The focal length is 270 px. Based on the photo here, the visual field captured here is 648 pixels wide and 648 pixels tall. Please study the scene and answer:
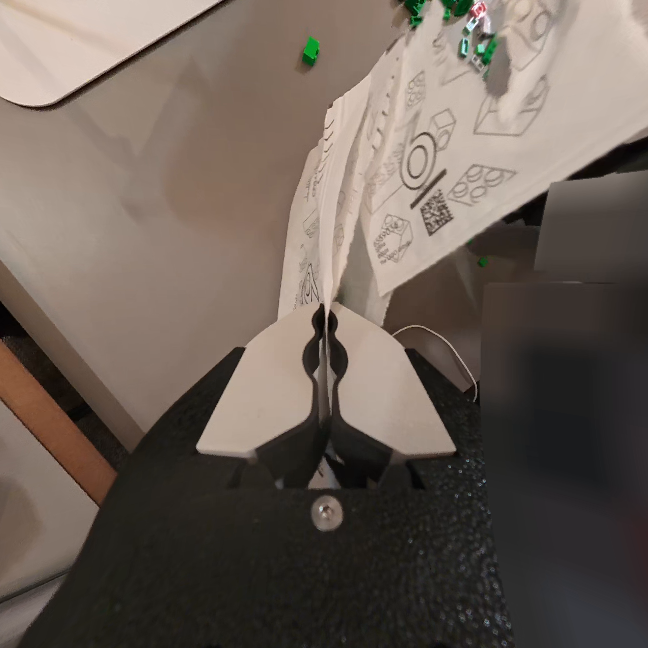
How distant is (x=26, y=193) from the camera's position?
20.1 cm

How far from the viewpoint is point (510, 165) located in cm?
6.6

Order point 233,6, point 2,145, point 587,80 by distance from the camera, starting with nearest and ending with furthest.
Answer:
point 587,80 < point 2,145 < point 233,6

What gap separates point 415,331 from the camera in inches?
11.45

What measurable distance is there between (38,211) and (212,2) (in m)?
0.216

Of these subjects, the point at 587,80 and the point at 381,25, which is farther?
the point at 381,25

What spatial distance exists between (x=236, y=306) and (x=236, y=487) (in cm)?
20.1

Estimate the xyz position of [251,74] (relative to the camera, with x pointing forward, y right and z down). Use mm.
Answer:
(235, -63, -216)

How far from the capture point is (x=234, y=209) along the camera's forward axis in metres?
0.238

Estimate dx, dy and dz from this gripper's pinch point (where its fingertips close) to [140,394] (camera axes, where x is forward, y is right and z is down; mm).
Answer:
(84, -155, 68)

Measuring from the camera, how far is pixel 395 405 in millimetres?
75

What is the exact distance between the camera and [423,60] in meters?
0.096

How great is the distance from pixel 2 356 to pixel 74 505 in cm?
10.9

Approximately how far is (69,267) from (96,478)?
6.21 inches

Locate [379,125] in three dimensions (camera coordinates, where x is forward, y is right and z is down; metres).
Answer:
(0.105, 0.021, -0.076)

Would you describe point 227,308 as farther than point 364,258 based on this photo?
Yes

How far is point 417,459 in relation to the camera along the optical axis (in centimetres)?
6.2

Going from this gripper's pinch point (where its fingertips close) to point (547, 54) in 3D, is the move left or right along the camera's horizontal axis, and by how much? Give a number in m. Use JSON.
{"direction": "right", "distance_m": 0.049}

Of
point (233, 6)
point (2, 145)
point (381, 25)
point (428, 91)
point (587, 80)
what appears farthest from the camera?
point (381, 25)

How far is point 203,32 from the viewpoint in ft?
0.734

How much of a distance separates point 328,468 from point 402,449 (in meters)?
0.221

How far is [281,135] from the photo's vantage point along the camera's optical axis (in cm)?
24.4

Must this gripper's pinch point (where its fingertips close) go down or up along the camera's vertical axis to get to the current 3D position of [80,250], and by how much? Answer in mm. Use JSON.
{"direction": "up", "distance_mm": 48}

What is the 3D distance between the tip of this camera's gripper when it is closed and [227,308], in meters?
0.131

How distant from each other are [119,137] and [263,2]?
170mm

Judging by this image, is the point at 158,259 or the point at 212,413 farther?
the point at 158,259

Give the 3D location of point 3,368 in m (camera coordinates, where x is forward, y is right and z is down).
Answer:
(0.176, -0.208, 0.029)
